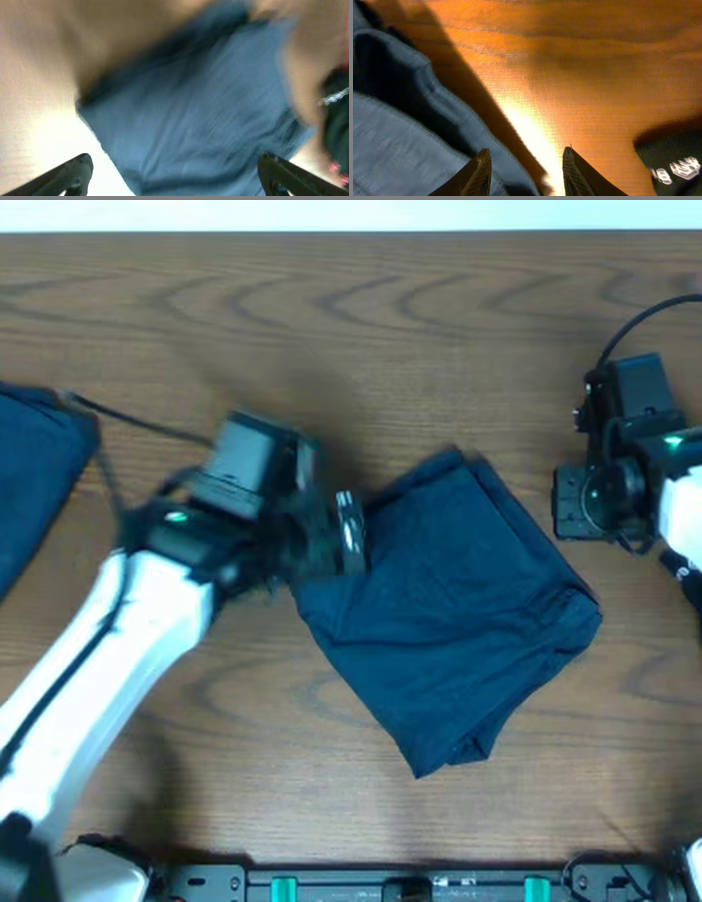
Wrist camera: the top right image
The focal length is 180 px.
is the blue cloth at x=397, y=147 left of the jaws Yes
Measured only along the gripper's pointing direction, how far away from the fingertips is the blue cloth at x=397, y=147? 2.1 inches
